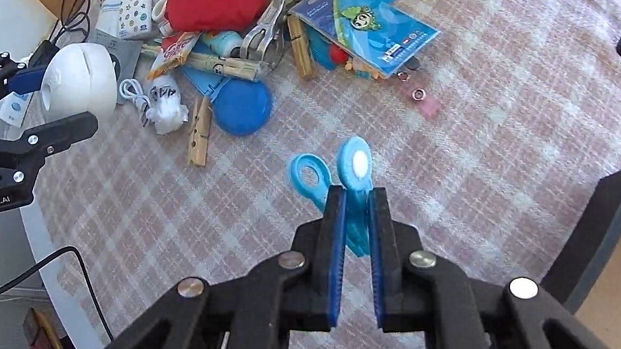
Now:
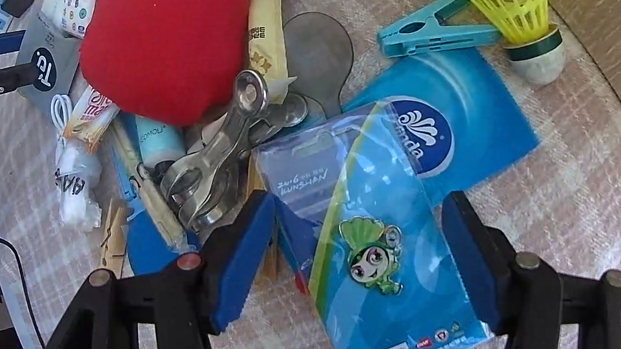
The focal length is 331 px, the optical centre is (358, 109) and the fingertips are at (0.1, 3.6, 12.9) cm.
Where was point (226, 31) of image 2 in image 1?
out of view
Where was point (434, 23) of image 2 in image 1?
out of view
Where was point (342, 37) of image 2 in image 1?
out of view
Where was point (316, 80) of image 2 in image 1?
out of view
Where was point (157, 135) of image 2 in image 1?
[229, 37]
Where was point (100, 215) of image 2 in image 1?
[187, 113]
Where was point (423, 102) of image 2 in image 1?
out of view
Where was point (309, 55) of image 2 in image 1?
out of view
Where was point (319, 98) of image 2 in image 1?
out of view
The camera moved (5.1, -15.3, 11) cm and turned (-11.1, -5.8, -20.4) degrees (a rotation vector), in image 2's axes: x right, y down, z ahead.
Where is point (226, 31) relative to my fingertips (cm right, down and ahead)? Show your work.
In image 1: out of view, so can't triangulate
Depth ≈ 13.5 cm
Right of the camera ≈ -5.8 cm
Down from the camera ≈ -3.4 cm
From the fingertips = (right, down, depth) - fingertips = (-5.8, -3.4, 13.5) - (0.1, 3.6, 12.9) = (-5.9, -7.0, 0.6) cm
Between the fingers? no
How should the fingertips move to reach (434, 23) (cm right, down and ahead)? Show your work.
In image 1: out of view, so can't triangulate
Depth ≈ 13.5 cm
Right of the camera ≈ 3.2 cm
Down from the camera ≈ -3.7 cm
From the fingertips = (right, down, depth) - fingertips = (3.2, -3.7, 13.5) - (0.1, 3.6, 12.9) = (3.1, -7.3, 0.6) cm
Between the fingers? no
